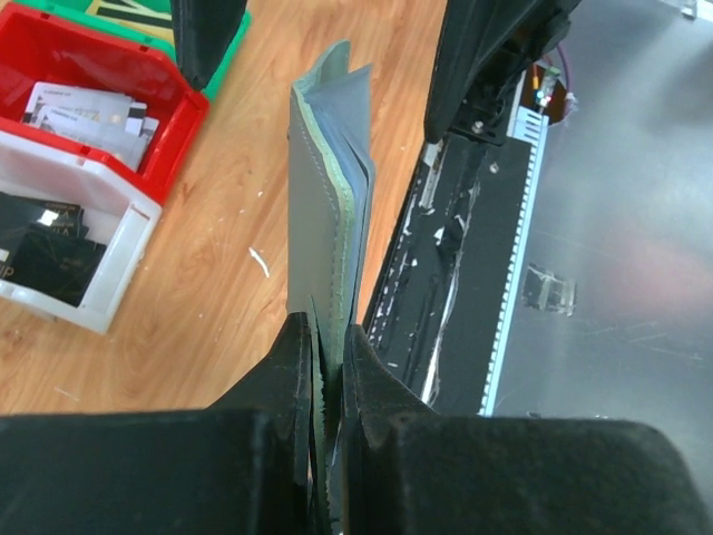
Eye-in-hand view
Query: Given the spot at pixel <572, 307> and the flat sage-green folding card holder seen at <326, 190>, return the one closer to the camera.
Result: flat sage-green folding card holder seen at <326, 190>
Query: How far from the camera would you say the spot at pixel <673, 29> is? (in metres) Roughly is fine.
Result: 0.69
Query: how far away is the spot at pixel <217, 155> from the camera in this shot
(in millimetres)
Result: 478
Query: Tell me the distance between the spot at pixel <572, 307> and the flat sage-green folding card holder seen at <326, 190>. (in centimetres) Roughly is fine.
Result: 46
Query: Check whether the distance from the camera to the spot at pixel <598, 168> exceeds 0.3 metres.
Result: Yes
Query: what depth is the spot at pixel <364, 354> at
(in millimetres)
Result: 111
